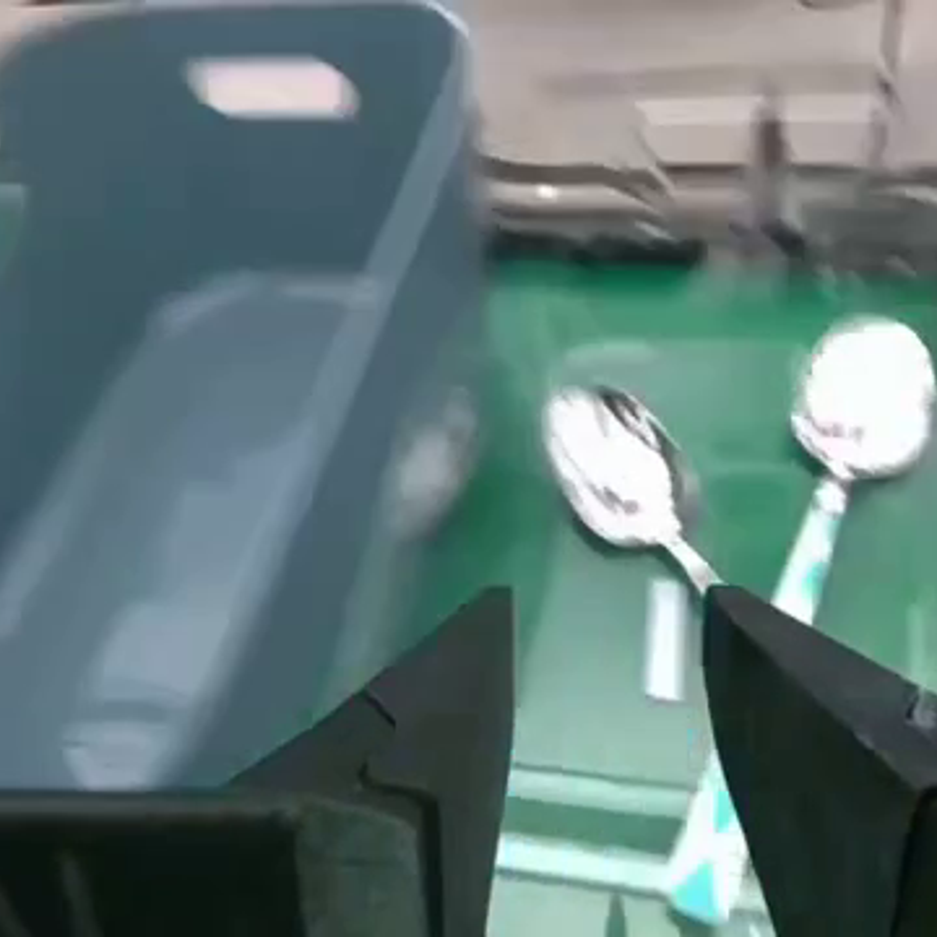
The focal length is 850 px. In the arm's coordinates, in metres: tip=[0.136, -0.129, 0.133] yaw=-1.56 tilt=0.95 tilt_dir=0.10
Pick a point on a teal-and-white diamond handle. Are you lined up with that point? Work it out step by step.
Teal-and-white diamond handle: pixel (709, 855)
Where the gripper would land if it went straight down: (635, 837)
Error right in the picture ≈ 0.019 m
Error up in the picture ≈ -0.006 m
Picture right, in the arm's axes = (cos(yaw), sin(yaw)) = (cos(-1.56), sin(-1.56)) = (0.011, -1.000)
Picture up, in the arm's axes = (-sin(yaw), cos(yaw)) = (1.000, 0.011)
Move = error right × picture right + error up × picture up = 0.019 × (0.011, -1.000) + (-0.006) × (1.000, 0.011) = (-0.006, -0.019) m
New position = tip + move = (0.136, -0.129) + (-0.006, -0.019) = (0.130, -0.148) m
Length of the move = √((-0.006)² + (-0.019)²) = 0.01992 m
Lined up (within 0.02 m)? 0.01992 < 0.02, so yes
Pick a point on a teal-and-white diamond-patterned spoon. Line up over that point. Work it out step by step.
Teal-and-white diamond-patterned spoon: pixel (865, 402)
Where the gripper would land if it went straight down: (635, 837)
Error right in the picture ≈ 0.085 m
Error up in the picture ≈ 0.131 m
Picture right, in the arm's axes = (cos(yaw), sin(yaw)) = (cos(-1.56), sin(-1.56)) = (0.011, -1.000)
Picture up, in the arm's axes = (-sin(yaw), cos(yaw)) = (1.000, 0.011)
Move = error right × picture right + error up × picture up = 0.085 × (0.011, -1.000) + 0.131 × (1.000, 0.011) = (0.132, -0.084) m
New position = tip + move = (0.136, -0.129) + (0.132, -0.084) = (0.268, -0.213) m
Length of the move = √(0.132² + (-0.084)²) = 0.156 m
Lined up to begin with (within 0.02 m)? 0.156 ≥ 0.02, so no
